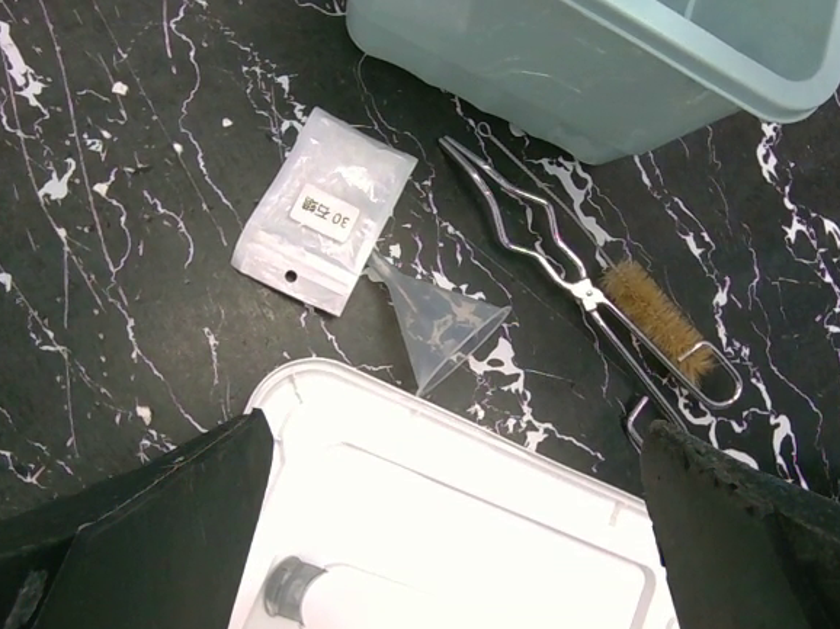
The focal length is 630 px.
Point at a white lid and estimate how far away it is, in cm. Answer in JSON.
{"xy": [496, 541], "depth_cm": 33.9}
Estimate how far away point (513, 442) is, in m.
0.351
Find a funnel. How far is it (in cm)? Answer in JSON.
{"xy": [448, 320], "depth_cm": 33.3}
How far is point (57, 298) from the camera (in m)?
0.279
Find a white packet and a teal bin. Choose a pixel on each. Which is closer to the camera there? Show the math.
White packet: at (324, 209), depth ≈ 31.0 cm
Teal bin: at (606, 73), depth ≈ 27.5 cm
Compare the depths: 27.5 < 31.0
Closer: teal bin
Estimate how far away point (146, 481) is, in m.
0.101
